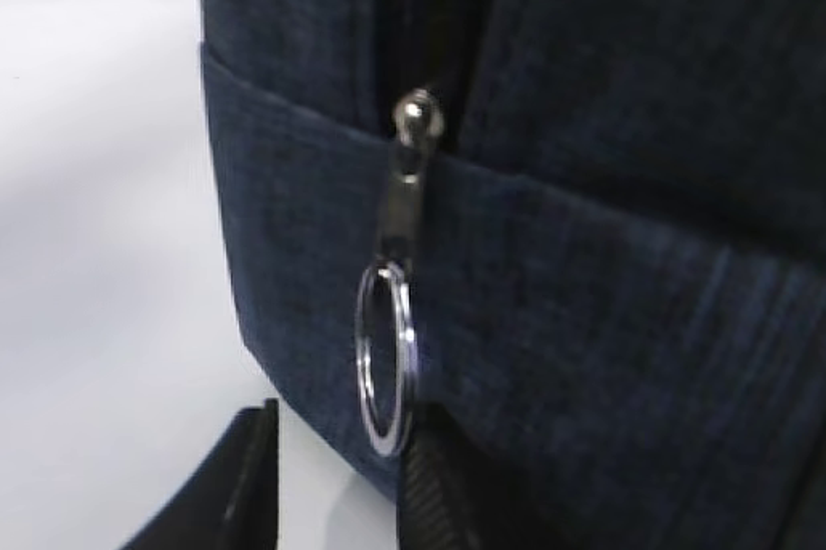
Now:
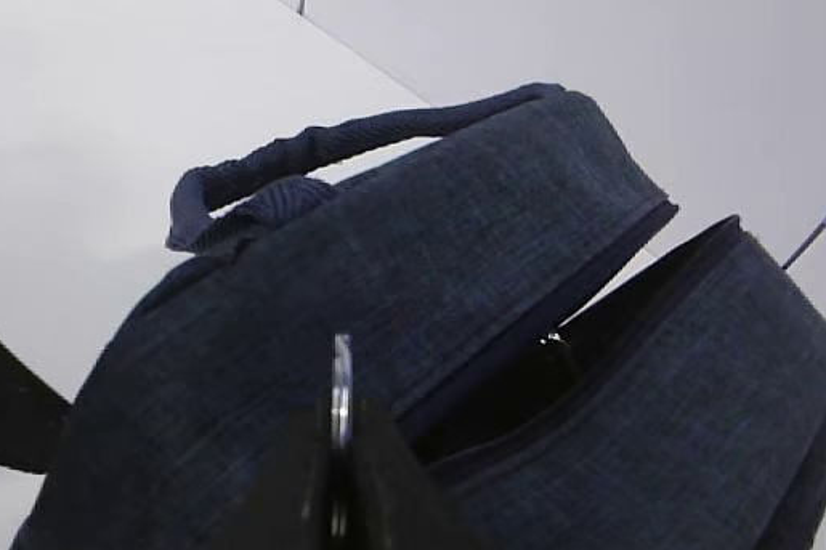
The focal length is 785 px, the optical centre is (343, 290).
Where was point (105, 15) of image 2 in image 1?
out of view
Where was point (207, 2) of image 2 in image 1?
out of view
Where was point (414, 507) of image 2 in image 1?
on the gripper
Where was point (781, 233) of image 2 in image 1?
out of view
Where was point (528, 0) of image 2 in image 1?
out of view
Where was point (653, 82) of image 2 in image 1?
out of view
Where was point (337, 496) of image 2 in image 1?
on the gripper
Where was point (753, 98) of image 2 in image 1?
out of view
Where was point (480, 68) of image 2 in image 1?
out of view
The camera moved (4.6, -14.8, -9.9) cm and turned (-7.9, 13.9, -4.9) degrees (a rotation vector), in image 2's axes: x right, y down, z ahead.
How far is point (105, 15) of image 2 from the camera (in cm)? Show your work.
Same point in image 1: out of view, so can't triangulate
Estimated depth ~ 60.0 cm
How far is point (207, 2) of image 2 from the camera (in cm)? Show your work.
Same point in image 1: out of view, so can't triangulate
Estimated depth ~ 64.9 cm
